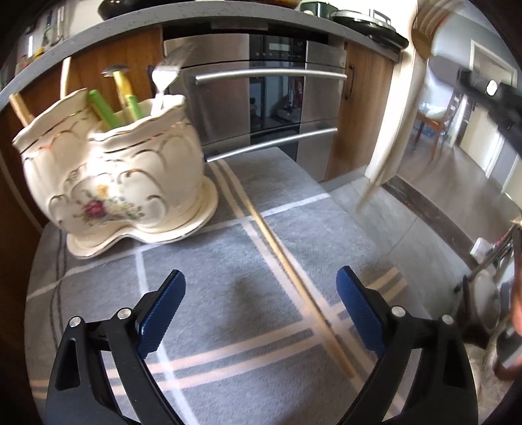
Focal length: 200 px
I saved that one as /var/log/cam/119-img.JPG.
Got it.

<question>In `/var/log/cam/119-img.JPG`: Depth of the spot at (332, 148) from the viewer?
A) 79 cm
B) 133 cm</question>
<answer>A</answer>
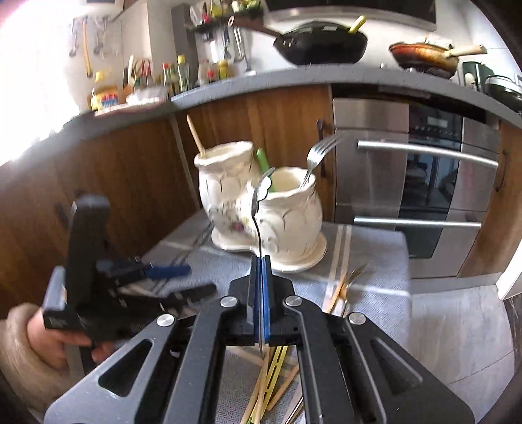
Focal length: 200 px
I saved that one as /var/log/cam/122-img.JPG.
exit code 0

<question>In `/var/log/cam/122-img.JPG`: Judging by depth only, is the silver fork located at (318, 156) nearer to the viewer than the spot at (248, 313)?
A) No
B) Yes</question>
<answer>A</answer>
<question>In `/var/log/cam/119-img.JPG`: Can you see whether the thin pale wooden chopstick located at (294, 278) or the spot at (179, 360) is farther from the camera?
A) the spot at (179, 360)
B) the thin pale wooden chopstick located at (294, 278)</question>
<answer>B</answer>
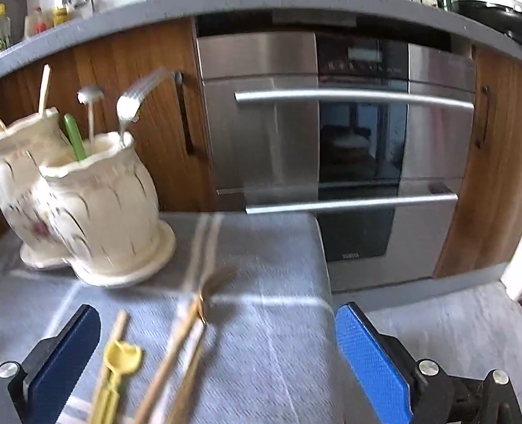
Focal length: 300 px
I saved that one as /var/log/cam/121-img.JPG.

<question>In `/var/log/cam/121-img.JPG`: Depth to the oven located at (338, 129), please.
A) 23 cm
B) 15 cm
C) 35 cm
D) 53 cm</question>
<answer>D</answer>
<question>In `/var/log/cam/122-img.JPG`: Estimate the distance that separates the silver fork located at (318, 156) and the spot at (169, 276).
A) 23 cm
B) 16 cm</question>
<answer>A</answer>
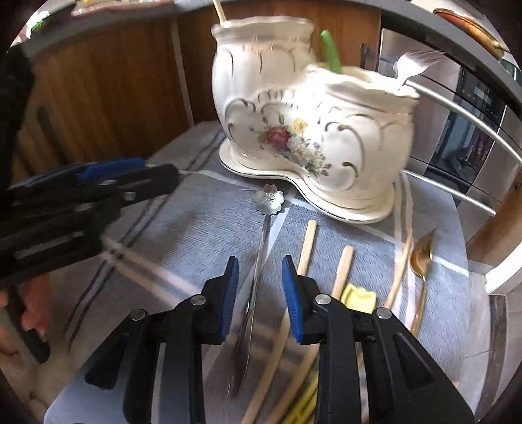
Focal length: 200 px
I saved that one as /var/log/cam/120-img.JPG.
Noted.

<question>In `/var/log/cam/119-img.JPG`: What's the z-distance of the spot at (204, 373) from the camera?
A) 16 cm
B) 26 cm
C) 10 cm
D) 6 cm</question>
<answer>C</answer>
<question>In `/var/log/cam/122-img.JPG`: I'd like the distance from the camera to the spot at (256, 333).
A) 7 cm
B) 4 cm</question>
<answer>A</answer>
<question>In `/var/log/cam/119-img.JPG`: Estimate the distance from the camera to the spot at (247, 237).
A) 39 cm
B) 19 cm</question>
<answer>B</answer>
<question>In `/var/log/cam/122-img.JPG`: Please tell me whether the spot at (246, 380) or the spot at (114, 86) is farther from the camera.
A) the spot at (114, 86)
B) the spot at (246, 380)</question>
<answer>A</answer>
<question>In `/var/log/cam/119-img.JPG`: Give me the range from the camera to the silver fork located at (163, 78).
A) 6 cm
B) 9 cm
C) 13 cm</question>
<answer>C</answer>
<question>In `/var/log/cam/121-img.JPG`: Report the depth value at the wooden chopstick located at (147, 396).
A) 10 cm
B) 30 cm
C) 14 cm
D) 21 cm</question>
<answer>C</answer>
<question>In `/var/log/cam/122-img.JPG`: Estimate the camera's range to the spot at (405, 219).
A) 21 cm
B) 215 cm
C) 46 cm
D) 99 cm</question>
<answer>C</answer>
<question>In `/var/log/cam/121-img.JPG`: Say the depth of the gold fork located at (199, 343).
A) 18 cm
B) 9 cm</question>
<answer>A</answer>
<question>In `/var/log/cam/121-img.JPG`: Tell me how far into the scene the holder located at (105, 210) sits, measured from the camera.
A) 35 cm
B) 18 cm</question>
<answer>B</answer>
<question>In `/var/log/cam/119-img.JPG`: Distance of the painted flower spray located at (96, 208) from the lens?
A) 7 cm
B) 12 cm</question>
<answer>B</answer>
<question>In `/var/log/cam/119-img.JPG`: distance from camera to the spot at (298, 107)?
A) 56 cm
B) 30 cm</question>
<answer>A</answer>
